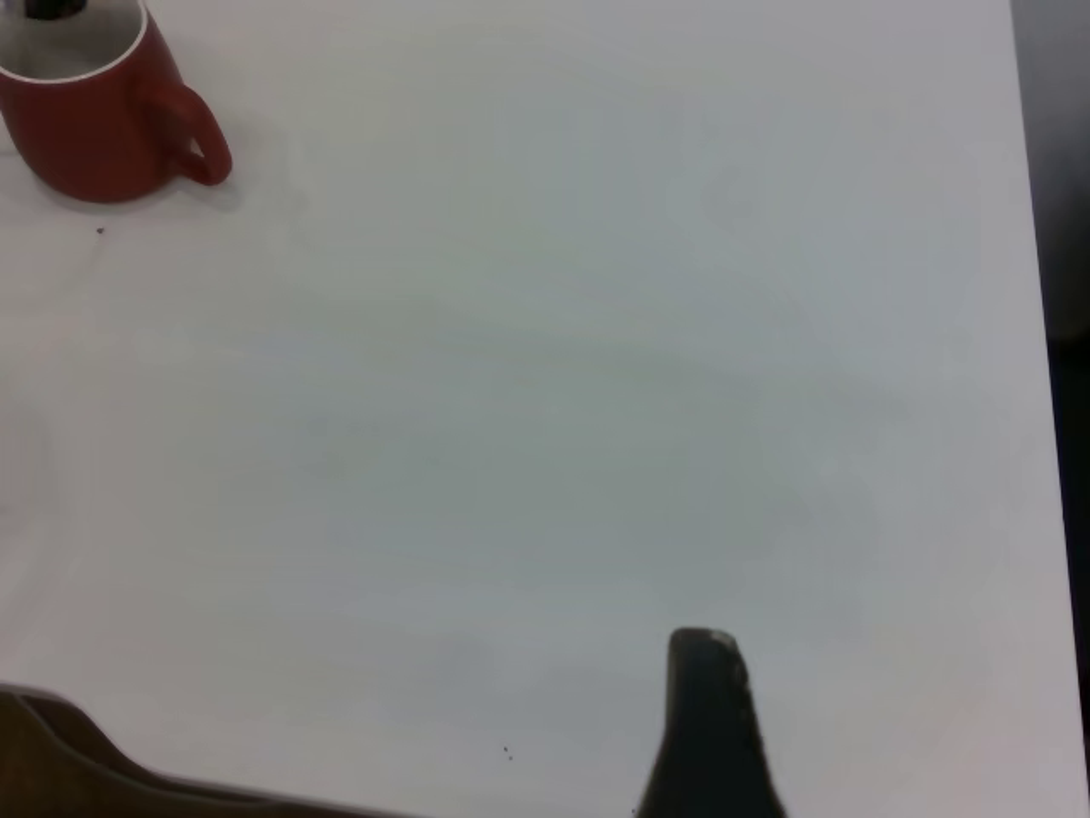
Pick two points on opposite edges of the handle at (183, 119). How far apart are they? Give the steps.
Actual size ≈ 6.0 cm
Endpoints: (163, 82), (217, 183)
Size in pixels = √((217 − 163)² + (183 − 82)²) = 115 px
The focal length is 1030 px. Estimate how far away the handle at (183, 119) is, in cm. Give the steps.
Distance = focal length × actual size / size in pixels = 1030 × 6.0 / 115 = 53.7 cm
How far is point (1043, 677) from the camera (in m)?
0.481
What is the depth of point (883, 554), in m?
0.506
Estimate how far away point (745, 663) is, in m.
0.477
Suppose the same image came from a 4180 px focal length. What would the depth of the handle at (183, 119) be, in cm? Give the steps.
Distance = focal length × actual size / size in pixels = 4180 × 6.0 / 115 = 218.1 cm
